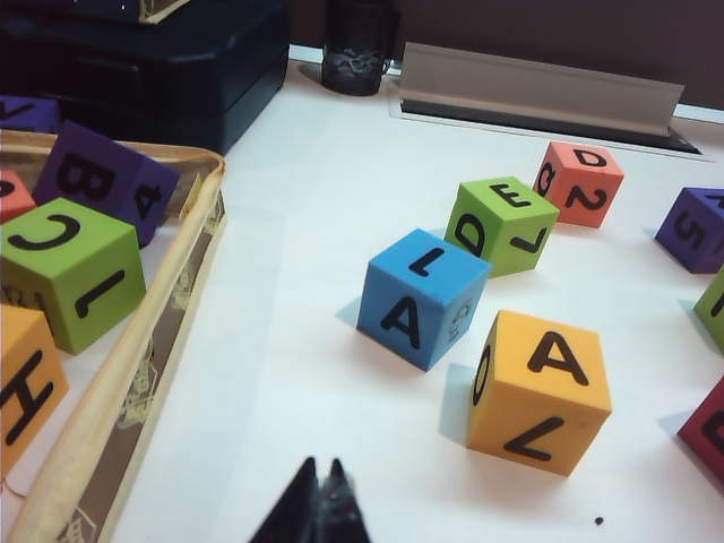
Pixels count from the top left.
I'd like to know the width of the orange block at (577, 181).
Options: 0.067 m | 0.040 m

0.067 m

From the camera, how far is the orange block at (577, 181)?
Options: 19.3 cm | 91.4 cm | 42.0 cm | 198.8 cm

42.0 cm

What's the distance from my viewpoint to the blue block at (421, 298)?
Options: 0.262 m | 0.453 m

0.262 m

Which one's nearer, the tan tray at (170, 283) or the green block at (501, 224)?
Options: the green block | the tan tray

the tan tray

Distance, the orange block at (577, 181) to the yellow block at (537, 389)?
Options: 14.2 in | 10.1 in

10.1 in

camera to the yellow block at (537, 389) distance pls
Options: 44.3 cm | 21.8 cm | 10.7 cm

21.8 cm

